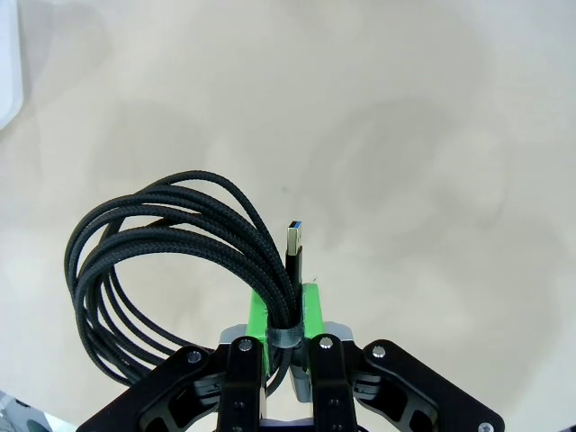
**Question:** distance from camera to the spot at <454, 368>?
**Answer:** ~28.6cm

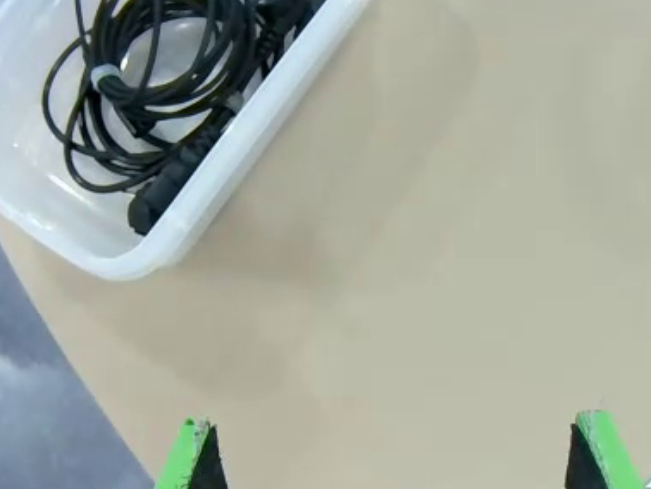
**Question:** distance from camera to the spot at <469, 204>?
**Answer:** ~43.8cm

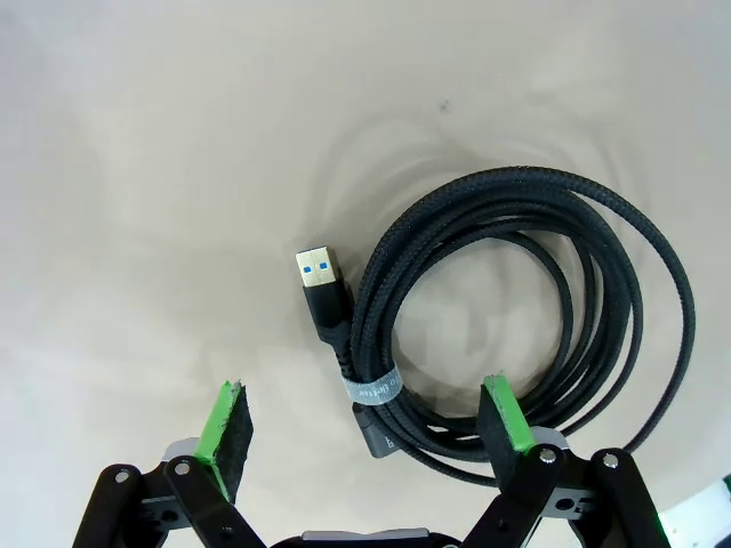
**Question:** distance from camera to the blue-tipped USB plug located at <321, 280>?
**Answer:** ~14.2cm

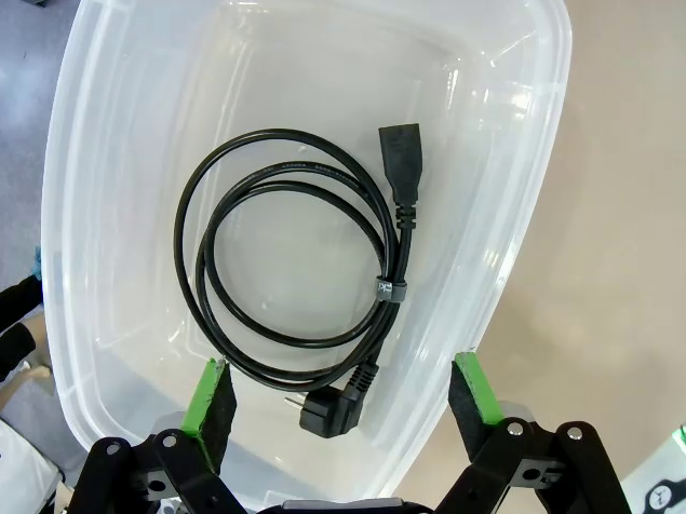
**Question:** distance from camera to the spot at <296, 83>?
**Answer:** ~23.0cm

